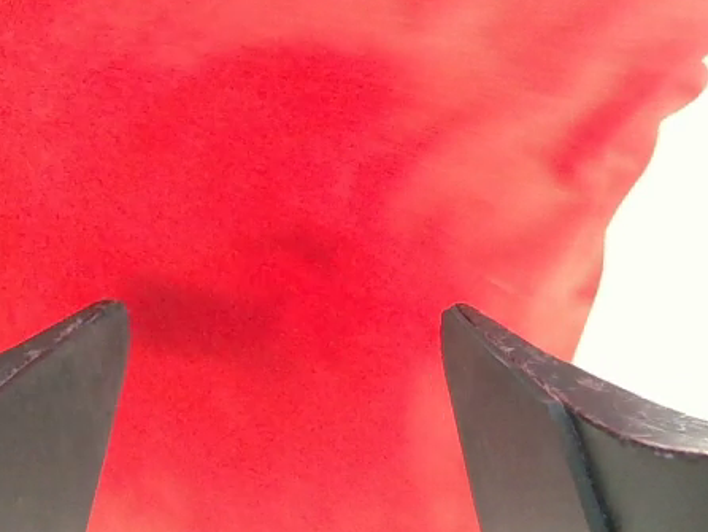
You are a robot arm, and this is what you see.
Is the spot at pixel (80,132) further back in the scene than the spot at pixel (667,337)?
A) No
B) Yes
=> A)
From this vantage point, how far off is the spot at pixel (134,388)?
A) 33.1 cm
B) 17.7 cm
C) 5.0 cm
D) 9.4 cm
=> B)
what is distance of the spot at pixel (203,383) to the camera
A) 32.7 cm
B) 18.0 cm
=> B)
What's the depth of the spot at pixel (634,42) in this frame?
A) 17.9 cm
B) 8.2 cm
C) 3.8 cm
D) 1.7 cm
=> A)
